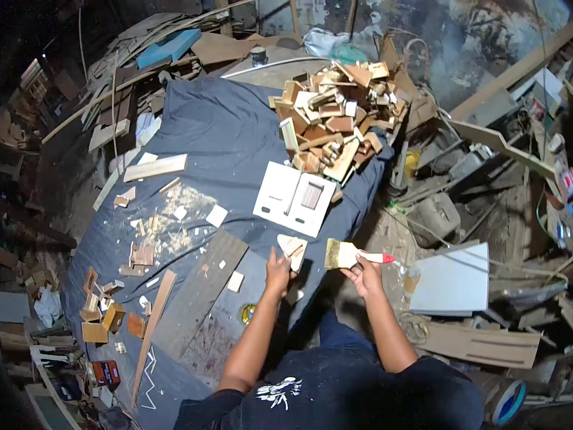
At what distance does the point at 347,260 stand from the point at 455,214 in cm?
111.2

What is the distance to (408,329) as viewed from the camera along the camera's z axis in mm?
1196

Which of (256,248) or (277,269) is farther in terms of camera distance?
(256,248)

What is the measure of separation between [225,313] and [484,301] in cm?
121.8

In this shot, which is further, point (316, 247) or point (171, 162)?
point (171, 162)

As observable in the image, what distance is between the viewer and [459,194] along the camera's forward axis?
1.409 meters

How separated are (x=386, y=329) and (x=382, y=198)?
1282 millimetres

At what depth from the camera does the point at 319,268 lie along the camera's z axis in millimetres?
759

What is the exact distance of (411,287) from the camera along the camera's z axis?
4.239 ft

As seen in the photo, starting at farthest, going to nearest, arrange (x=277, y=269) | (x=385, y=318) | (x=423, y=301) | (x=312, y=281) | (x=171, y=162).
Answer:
(x=423, y=301), (x=171, y=162), (x=312, y=281), (x=277, y=269), (x=385, y=318)

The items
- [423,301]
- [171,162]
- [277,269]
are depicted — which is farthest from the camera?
[423,301]

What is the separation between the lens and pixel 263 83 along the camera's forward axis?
44.82 inches

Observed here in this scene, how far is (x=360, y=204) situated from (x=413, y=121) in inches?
36.64

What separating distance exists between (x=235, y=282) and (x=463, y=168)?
150.3 centimetres

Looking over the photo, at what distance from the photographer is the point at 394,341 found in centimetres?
39.1

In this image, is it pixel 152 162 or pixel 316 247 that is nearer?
pixel 316 247

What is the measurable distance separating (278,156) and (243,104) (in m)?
0.407

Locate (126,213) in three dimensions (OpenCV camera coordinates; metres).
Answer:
(-0.782, -0.013, 0.868)

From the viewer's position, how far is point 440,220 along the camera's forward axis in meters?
1.139

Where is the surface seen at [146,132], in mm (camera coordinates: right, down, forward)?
(-1230, -714, 1544)

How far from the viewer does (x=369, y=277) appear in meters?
0.511

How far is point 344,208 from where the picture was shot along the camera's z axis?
0.839 metres

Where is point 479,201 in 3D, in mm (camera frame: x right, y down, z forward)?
(1554, -125, 1275)
